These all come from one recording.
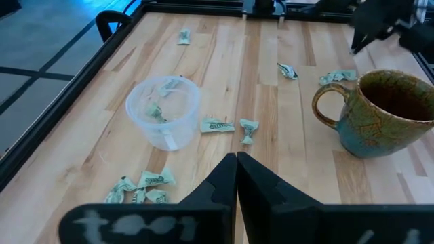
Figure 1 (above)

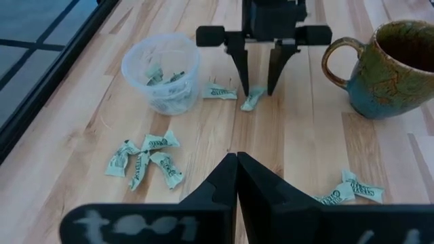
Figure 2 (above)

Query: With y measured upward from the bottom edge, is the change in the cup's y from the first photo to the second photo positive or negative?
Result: positive
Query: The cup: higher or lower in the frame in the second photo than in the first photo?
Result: higher
